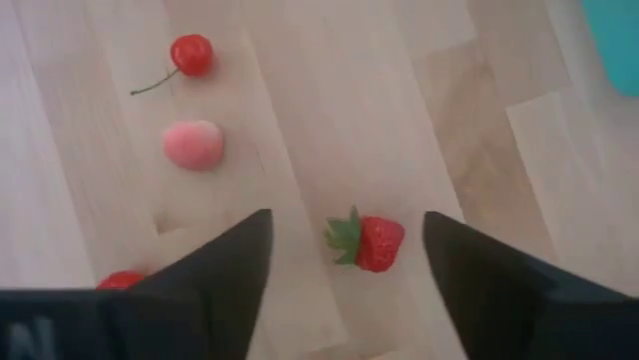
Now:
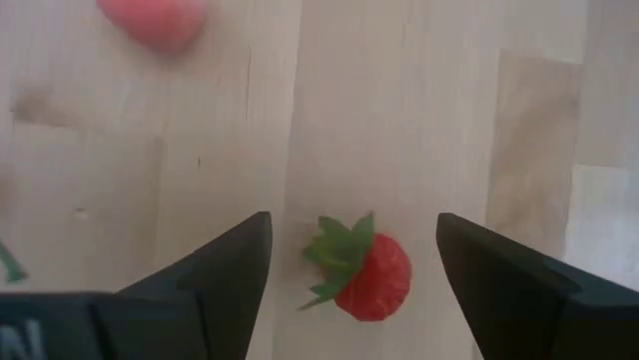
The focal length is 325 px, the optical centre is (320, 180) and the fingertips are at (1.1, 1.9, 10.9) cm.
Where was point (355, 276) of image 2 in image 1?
[360, 246]
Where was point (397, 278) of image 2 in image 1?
[384, 240]
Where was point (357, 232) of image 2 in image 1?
[352, 221]
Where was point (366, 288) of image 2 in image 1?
[368, 252]
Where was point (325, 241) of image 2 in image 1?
[335, 233]
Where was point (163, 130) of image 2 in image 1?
[226, 207]
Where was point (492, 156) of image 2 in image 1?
[435, 132]
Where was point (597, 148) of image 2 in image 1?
[520, 88]
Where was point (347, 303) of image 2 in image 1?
[363, 264]
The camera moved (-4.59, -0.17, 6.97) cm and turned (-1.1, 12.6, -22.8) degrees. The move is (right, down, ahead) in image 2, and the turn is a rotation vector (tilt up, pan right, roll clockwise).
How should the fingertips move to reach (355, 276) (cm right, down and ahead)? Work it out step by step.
In image 1: (360, 246)
Lens distortion: small
Corrected for the turn = (360, 246) rotated by (1.1, -12.6, 22.8) degrees = (262, 236)
Shift in x = 262 − 355 = -93 px
Pixels from centre = 262 − 320 = -58 px
Depth = (focal length × move right − pixels from centre × move ahead) ÷ shift = (325 × (-4.59) − (-58) × 6.97) ÷ (-93) = (-1491.75 − (-404.26)) ÷ (-93) = -1087.49 ÷ (-93) = 11.7 cm
Right of the camera = (x − centre x) × depth ÷ focal length = (355 − 320) × 11.7 ÷ 325 = 1.3 cm
Down from the camera = (y − centre y) × depth ÷ focal length = (276 − 180) × 11.7 ÷ 325 = 3.5 cm
From the fingertips = (right, down, depth) − fingertips = (1.3, 3.5, 11.7) − (1.1, 1.9, 10.9) = (0.2, 1.6, 0.8) cm
Between the fingers? maybe
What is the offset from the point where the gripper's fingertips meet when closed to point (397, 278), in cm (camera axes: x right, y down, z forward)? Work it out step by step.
In image 1: (384, 240)
Lens distortion: small
Corrected for the turn = (384, 240) rotated by (1.1, -12.6, 22.8) degrees = (287, 239)
Shift in x = 287 − 397 = -110 px
Pixels from centre = 287 − 320 = -33 px
Depth = (focal length × move right − pixels from centre × move ahead) ÷ shift = (325 × (-4.59) − (-33) × 6.97) ÷ (-110) = (-1491.75 − (-230.01)) ÷ (-110) = -1261.74 ÷ (-110) = 11.5 cm
Right of the camera = (x − centre x) × depth ÷ focal length = (397 − 320) × 11.5 ÷ 325 = 2.7 cm
Down from the camera = (y − centre y) × depth ÷ focal length = (278 − 180) × 11.5 ÷ 325 = 3.5 cm
From the fingertips = (right, down, depth) − fingertips = (2.7, 3.5, 11.5) − (1.1, 1.9, 10.9) = (1.6, 1.6, 0.6) cm
Between the fingers? maybe
